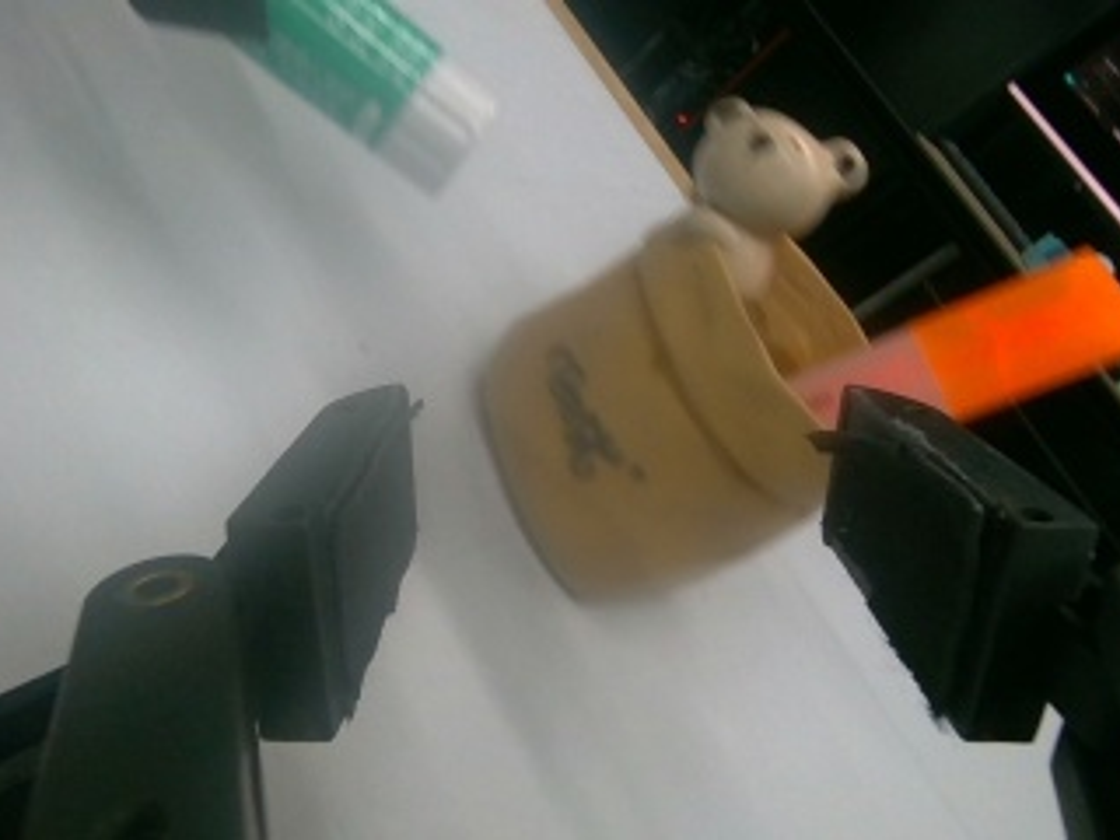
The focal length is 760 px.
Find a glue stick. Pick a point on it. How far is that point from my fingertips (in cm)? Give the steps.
Where the fingertips would meet: at (621, 464), depth ≈ 11.2 cm
Glue stick: at (1044, 327), depth ≈ 15.9 cm
Forward = object depth - fingertip depth = 15.9 - 11.2 = 4.7 cm
Right of the fingertips ≈ 9.3 cm
Down from the fingertips ≈ -2.6 cm
Total distance = sqrt(forward^2 + right^2 + down^2) = sqrt(4.7^2 + 9.3^2 + (-2.6)^2) = 10.7 cm
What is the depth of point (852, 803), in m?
0.22
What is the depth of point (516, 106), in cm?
33.2
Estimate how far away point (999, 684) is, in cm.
7.4
